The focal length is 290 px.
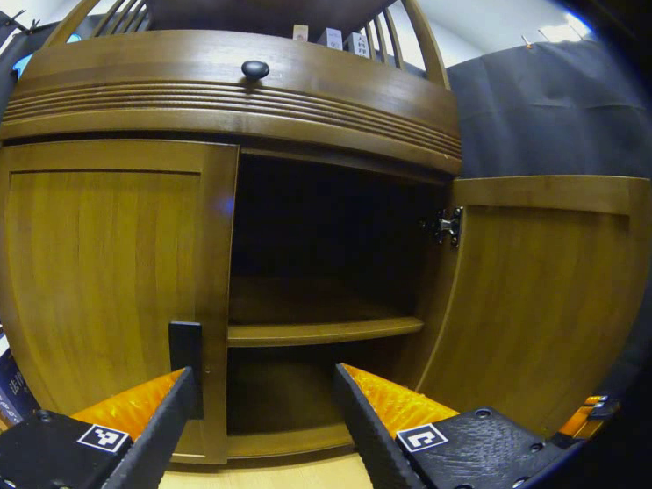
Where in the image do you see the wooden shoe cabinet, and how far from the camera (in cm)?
[239,105], 21.0 cm

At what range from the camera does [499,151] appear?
39.42 inches

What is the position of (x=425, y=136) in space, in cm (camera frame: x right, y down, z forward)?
(12.3, -14.3, 29.8)

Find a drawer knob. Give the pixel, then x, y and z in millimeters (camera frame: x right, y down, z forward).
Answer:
[254, 68], at (-54, -178, 198)

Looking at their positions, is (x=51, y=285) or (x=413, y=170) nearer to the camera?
(x=51, y=285)

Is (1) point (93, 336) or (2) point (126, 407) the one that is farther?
(1) point (93, 336)

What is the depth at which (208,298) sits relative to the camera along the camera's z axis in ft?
0.778

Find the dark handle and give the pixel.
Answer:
(184, 349)

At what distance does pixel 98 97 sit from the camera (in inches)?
5.95

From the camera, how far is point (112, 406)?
0.072 metres

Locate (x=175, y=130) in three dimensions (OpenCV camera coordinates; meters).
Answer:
(-0.121, -0.111, 0.193)

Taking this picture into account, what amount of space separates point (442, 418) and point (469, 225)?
25.2 cm

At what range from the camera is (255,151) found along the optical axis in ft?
0.764

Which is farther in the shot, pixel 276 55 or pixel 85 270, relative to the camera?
pixel 276 55

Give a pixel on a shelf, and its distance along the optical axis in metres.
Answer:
[323, 331], 0.301 metres

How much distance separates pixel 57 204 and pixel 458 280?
0.418 metres

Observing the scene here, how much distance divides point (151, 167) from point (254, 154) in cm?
9.2

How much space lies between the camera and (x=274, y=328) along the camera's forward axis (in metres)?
0.294

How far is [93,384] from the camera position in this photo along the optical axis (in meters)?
0.188

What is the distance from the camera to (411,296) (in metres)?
0.382

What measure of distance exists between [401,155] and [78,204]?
319 mm
